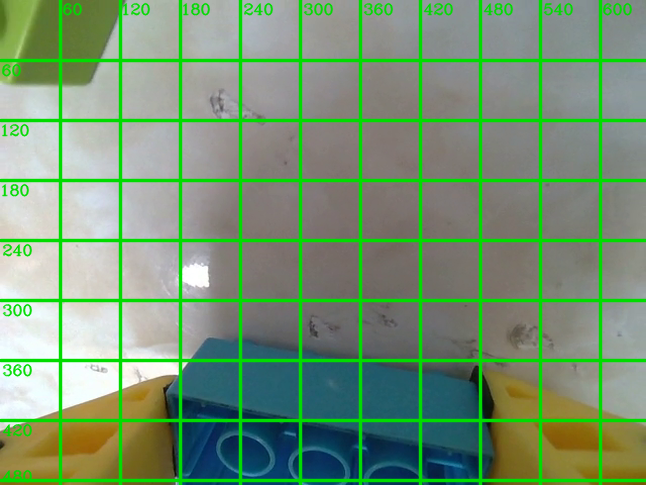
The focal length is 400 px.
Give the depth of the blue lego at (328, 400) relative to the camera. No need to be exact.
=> The scene depth at the blue lego at (328, 400) is 8 cm.
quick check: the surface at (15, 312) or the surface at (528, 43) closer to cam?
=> Looking at the surface at (15, 312) and the surface at (528, 43), what sits nearer the lens is the surface at (528, 43).
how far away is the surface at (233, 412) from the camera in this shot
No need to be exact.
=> The surface at (233, 412) has a depth from the camera of 9 cm.
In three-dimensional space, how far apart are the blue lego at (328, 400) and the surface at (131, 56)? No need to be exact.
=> Between the blue lego at (328, 400) and the surface at (131, 56), the distance is 8 cm.
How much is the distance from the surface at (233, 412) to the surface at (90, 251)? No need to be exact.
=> Measured in 3D, the distance from the surface at (233, 412) to the surface at (90, 251) is 5 cm.
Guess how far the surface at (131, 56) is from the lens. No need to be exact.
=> From where the picture was taken, the surface at (131, 56) is about 8 cm away.
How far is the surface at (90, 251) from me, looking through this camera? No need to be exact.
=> The surface at (90, 251) has a depth from the camera of 10 cm.
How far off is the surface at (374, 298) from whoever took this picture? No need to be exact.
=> From the lens, the surface at (374, 298) is about 9 cm away.
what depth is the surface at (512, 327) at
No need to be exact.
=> The scene depth at the surface at (512, 327) is 9 cm.
